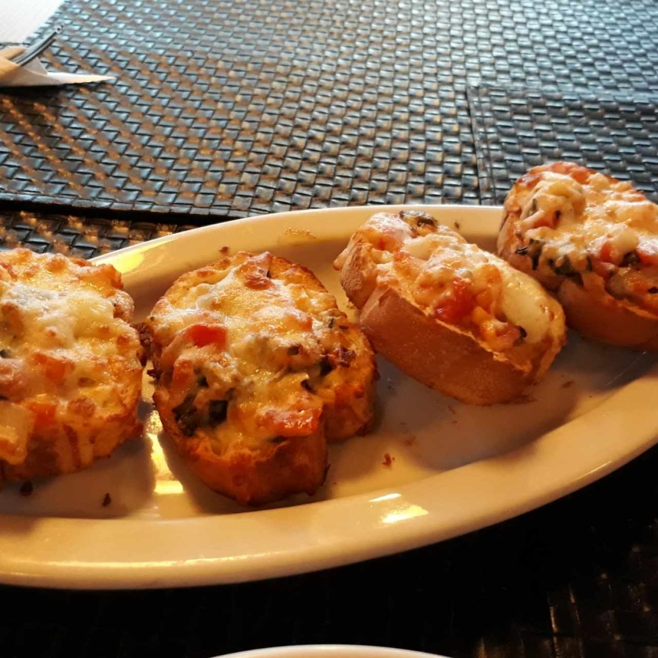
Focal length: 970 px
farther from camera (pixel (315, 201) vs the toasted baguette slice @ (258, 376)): Pixel (315, 201)
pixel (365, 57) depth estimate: 504 millimeters
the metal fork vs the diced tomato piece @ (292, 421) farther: The metal fork
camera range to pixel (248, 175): 400 millimeters
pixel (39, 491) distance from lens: 267 millimeters
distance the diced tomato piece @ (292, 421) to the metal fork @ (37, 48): 303 millimeters
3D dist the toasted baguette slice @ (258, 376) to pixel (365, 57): 287 millimeters
